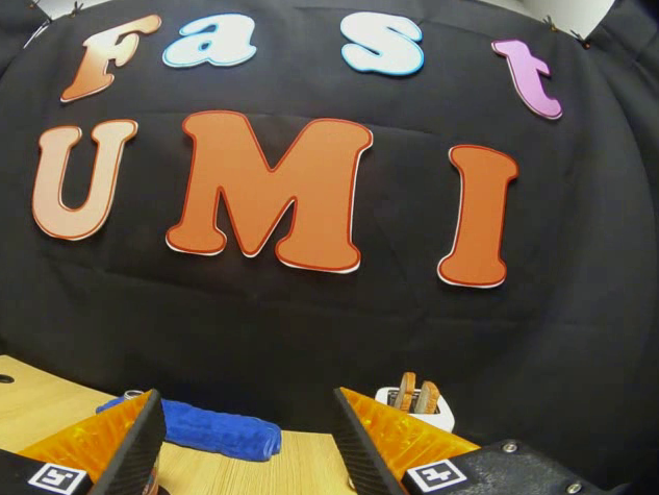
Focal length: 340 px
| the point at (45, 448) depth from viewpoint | 5.9 cm |
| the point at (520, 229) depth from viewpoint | 61.5 cm |
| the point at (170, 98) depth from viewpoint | 61.7 cm |
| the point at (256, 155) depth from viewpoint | 60.0 cm |
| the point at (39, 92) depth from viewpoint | 58.6 cm |
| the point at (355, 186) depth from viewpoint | 60.5 cm |
